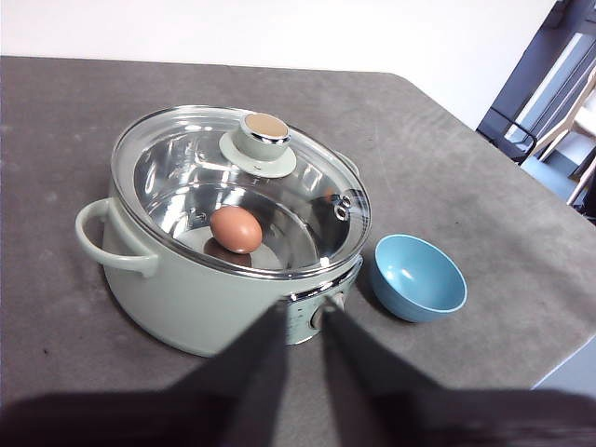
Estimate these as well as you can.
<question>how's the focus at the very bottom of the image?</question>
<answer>very blurry</answer>
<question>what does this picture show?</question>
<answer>a pale pot with a clear lid and a brown egg-like object visible inside sits on a dark table next to a small blue bowl, with a dark blur along the bottom of the view.</answer>
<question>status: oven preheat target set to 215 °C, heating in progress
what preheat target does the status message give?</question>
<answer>the preheat target is 215 °C.</answer>
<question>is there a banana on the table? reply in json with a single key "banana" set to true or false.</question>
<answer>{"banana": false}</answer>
<question>whats closer to the camera point (x=499, y=237) or the blue bowl-shaped plate seen at (x=420, y=278)</question>
<answer>blue bowl-shaped plate seen at (x=420, y=278)</answer>
